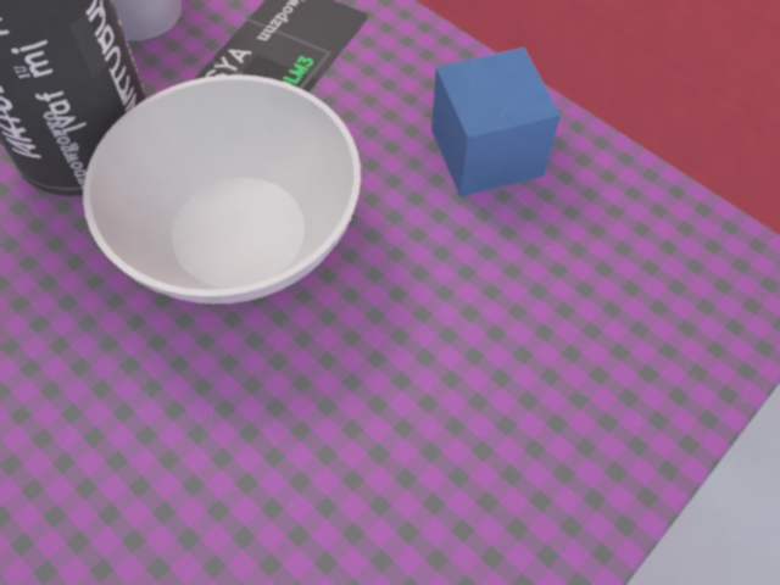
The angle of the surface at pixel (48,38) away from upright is 0°.
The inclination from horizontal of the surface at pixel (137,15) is 80°.
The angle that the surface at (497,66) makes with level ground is 0°.
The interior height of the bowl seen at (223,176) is 3.8 cm.
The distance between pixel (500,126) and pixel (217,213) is 12.6 cm.
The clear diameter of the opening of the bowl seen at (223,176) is 10.1 cm.
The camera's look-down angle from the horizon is 60°.
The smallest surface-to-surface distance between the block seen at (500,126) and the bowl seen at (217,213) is 4.7 cm.
